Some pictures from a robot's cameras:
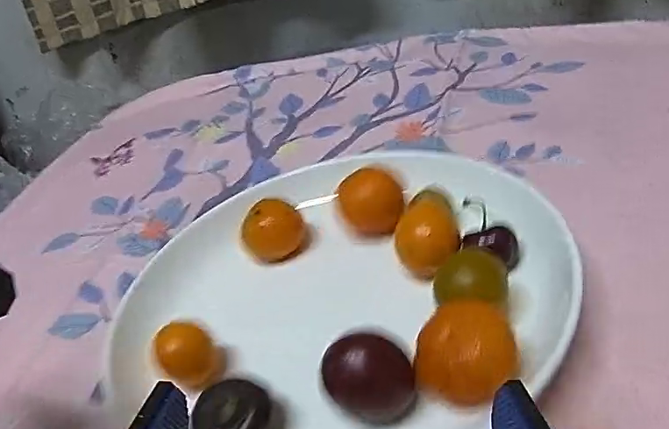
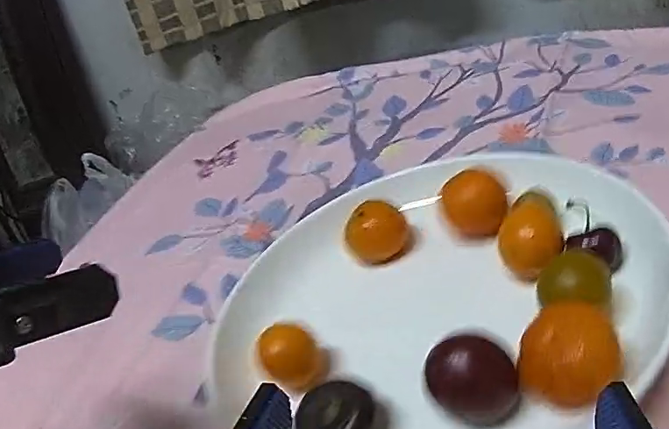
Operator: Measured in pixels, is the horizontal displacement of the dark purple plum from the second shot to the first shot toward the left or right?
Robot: Left.
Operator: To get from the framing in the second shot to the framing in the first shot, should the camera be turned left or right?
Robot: Right.
